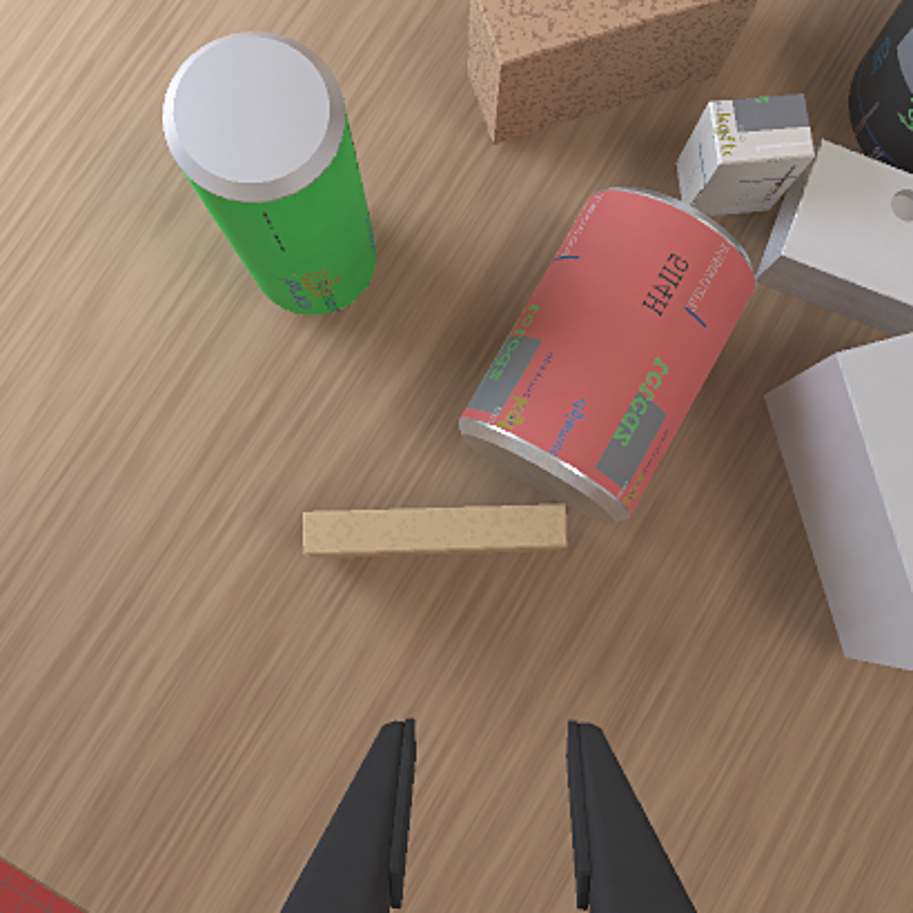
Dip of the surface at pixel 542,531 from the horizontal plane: 0°
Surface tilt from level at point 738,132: 0°
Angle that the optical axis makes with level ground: 83°
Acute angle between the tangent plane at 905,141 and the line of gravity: 3°
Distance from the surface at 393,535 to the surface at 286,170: 5.2 inches
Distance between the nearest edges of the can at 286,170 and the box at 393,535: 3.3 inches
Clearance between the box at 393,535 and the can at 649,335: 0.2 inches
